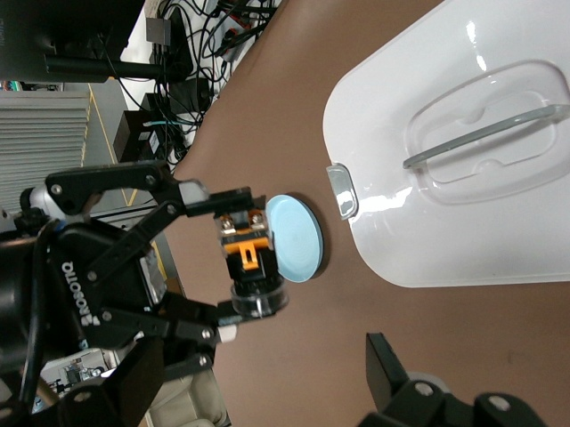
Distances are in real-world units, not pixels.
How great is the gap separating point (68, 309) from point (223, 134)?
0.706 meters

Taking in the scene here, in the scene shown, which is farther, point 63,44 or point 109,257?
point 63,44

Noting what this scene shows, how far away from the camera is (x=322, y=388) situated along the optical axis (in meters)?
0.751

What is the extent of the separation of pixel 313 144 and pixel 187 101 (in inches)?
19.72

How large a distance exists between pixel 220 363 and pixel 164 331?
103.4 centimetres

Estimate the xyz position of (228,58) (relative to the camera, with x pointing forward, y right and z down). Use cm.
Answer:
(79.2, -13.5, -36.2)

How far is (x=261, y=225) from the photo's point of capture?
8.83 inches

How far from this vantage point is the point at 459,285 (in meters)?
0.318

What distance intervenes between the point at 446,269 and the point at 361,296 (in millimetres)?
308

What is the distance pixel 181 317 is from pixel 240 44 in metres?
0.657

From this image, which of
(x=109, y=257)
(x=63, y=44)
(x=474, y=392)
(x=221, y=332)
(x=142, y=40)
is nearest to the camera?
(x=109, y=257)

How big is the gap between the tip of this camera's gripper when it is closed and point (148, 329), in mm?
103

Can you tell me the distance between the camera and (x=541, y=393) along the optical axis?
1.371 ft

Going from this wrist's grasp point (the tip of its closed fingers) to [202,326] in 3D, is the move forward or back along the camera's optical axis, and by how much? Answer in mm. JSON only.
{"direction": "forward", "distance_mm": 79}

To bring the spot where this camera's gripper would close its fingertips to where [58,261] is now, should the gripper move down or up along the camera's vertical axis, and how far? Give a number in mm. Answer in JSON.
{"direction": "up", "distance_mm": 31}

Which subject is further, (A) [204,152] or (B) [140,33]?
(B) [140,33]

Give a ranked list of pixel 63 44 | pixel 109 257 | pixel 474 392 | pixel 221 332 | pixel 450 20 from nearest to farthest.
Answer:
pixel 109 257, pixel 221 332, pixel 450 20, pixel 474 392, pixel 63 44

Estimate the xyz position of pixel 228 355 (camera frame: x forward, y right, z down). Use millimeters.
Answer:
(1097, -187, 449)

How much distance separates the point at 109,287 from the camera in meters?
0.219

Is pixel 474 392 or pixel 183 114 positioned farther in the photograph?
pixel 183 114

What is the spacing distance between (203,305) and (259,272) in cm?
6.2

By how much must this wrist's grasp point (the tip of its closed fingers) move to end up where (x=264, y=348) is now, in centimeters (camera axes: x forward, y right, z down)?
(74.8, -4.8, 29.4)

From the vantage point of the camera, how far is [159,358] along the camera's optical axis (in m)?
0.147

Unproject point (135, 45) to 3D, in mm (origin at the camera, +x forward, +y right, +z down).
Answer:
(1222, -541, -606)

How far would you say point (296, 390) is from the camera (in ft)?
2.741

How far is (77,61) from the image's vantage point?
0.881 m

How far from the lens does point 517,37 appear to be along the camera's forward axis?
0.814ft
